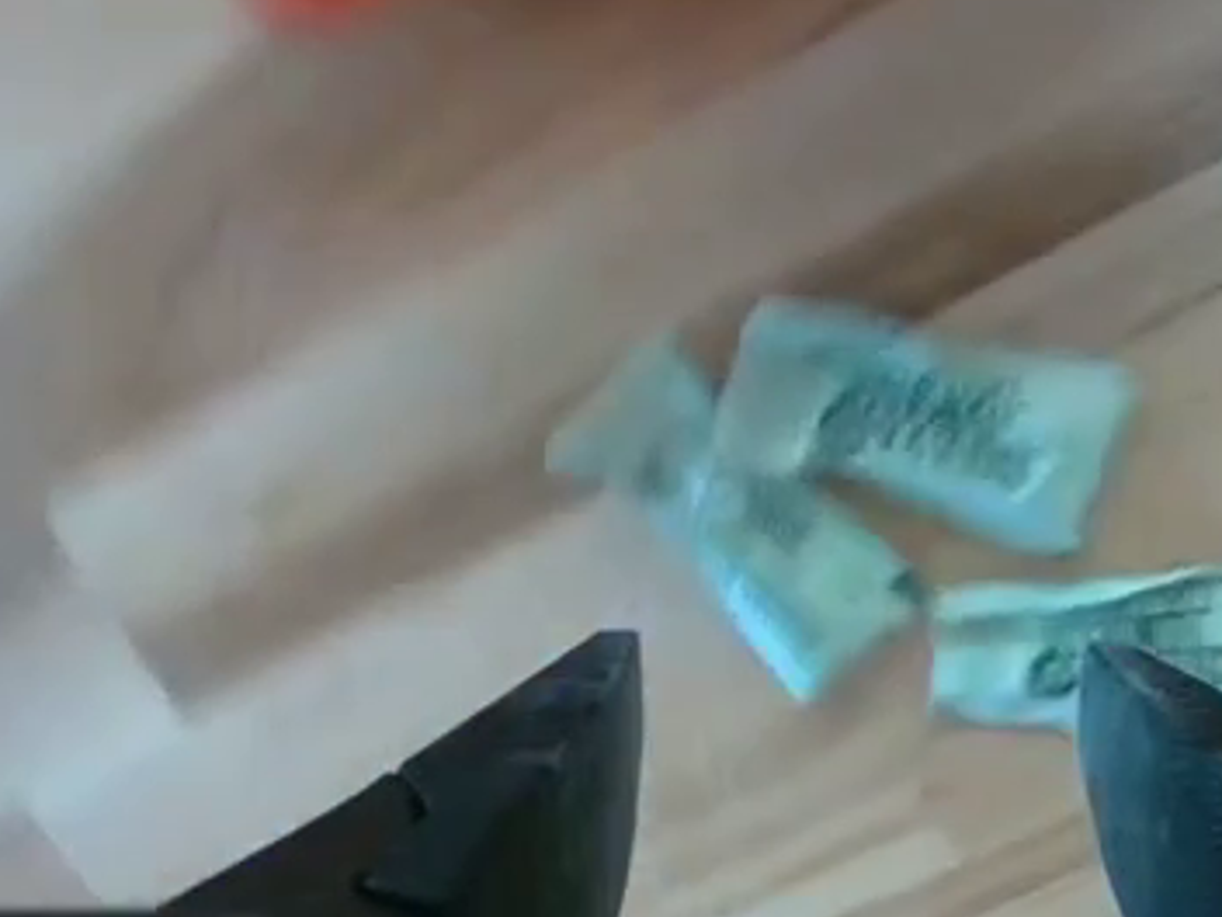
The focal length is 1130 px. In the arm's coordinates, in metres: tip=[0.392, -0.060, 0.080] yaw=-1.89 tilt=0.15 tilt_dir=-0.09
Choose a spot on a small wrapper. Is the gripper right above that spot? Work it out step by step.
Small wrapper: at (970, 425)
Going straight down, the gripper lands at: (856, 526)
Error right in the picture ≈ 0.017 m
Error up in the picture ≈ 0.017 m
Picture right, in the arm's axes = (cos(yaw), sin(yaw)) = (cos(-1.89), sin(-1.89)) = (-0.314, -0.949)
Picture up, in the arm's axes = (-sin(yaw), cos(yaw)) = (0.949, -0.314)
Move = error right · picture right + error up · picture up = 0.017 · (-0.314, -0.949) + 0.017 · (0.949, -0.314) = (0.011, -0.021) m
Target = tip + move = (0.392, -0.060) + (0.011, -0.021) = (0.403, -0.081) m
Length of the move = √(0.011² + (-0.021)²) = 0.024 m
Lined up (within 0.02 m)? 0.024 ≥ 0.02, so no
